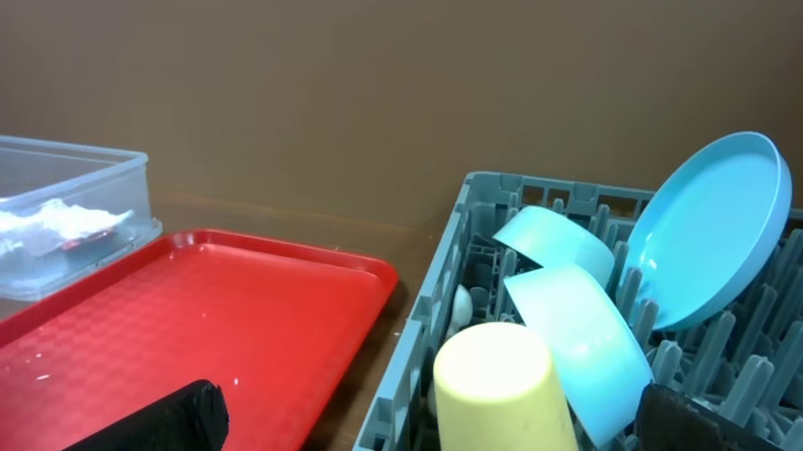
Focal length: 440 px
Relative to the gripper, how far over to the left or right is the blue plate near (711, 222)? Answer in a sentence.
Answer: The arm's lateral step to align the jaws with the blue plate near (711, 222) is 245 millimeters right.
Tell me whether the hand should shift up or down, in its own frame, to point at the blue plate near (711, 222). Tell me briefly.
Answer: It's down in the gripper's frame.
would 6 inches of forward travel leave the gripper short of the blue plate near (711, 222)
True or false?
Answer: true
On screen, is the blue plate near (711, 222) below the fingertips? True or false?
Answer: False.
